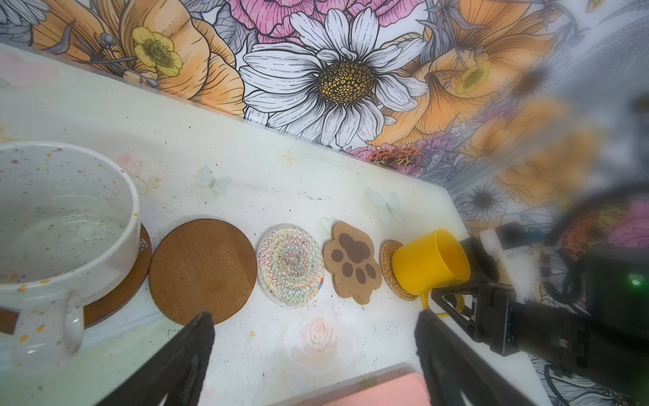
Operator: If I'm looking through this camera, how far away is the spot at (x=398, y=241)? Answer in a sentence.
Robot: Seen from the camera, the spot at (x=398, y=241) lies at a depth of 467 mm.
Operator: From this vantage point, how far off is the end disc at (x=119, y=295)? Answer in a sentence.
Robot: From the viewpoint of this photo, the end disc at (x=119, y=295) is 204 mm away.
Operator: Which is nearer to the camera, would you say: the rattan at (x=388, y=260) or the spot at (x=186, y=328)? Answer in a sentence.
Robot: Looking at the rattan at (x=388, y=260) and the spot at (x=186, y=328), what sits nearer the lens is the spot at (x=186, y=328).
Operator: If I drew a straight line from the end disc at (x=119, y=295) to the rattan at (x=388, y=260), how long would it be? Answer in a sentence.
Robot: Taking depth into account, the end disc at (x=119, y=295) and the rattan at (x=388, y=260) are 383 mm apart.
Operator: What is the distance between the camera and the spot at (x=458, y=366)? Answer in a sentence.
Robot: By my estimate, the spot at (x=458, y=366) is 69 mm from the camera.
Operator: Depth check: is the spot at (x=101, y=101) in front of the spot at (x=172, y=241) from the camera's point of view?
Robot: No
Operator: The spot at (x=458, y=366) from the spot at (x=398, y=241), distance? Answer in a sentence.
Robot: The actual distance between the spot at (x=458, y=366) and the spot at (x=398, y=241) is close to 419 mm.
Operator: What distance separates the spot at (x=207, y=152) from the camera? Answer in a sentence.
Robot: The camera sees the spot at (x=207, y=152) at a depth of 335 mm.
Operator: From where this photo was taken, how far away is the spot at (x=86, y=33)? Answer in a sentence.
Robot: Seen from the camera, the spot at (x=86, y=33) lies at a depth of 292 mm.
